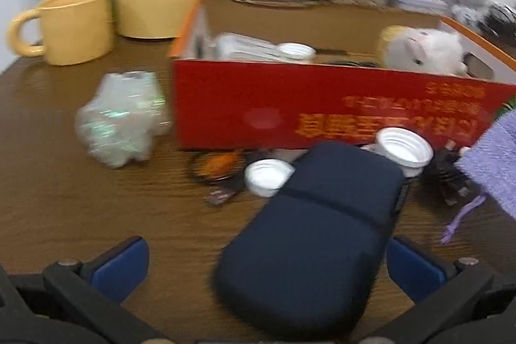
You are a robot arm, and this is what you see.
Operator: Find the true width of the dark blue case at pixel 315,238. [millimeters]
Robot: I'd put it at 69 mm.
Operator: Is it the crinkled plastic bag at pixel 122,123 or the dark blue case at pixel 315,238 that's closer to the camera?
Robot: The dark blue case, it seems.
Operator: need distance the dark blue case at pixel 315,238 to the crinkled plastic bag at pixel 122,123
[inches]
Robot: Close to 5.5 in.
